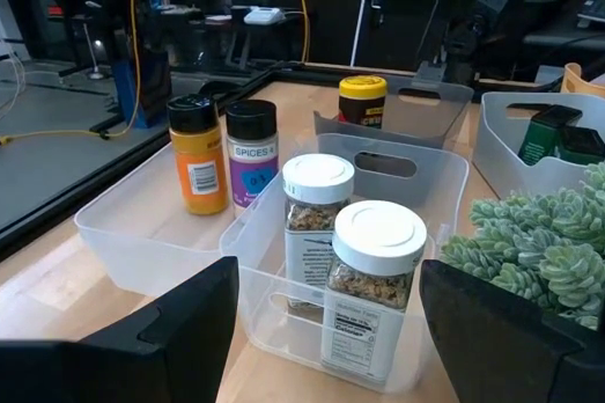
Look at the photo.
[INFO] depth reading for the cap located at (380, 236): 17.8 cm
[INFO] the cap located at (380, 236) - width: 4.2 cm
